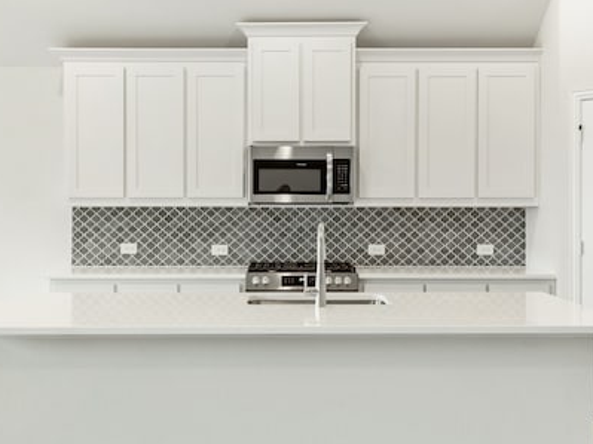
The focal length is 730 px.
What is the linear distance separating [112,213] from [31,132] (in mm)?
840

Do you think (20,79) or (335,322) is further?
(20,79)

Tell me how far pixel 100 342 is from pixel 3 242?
9.55 feet

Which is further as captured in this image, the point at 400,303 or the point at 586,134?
the point at 586,134

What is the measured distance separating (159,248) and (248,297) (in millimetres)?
2143

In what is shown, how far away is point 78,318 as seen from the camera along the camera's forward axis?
276 cm

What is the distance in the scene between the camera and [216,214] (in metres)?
5.49

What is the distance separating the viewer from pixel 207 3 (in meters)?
5.00

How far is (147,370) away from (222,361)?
0.98ft

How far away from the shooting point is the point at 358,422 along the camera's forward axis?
2.92 m

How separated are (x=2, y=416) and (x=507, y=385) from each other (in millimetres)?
2021

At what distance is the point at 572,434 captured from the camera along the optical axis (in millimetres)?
2916

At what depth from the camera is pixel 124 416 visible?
290 cm

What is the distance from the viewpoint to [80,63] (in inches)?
202

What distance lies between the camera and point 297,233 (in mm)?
5500

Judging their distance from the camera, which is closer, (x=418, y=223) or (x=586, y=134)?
(x=586, y=134)

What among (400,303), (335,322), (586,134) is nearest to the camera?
(335,322)

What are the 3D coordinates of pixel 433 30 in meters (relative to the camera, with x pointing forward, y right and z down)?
(5.27, 0.98, -1.38)

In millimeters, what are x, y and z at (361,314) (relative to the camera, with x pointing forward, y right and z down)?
(2863, 257, 362)

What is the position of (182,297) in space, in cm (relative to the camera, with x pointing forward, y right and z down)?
(337, -53, 35)

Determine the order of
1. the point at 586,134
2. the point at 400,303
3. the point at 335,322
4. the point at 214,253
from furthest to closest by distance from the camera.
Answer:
the point at 214,253
the point at 586,134
the point at 400,303
the point at 335,322

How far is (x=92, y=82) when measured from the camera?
5115mm

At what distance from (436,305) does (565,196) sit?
2.11 meters
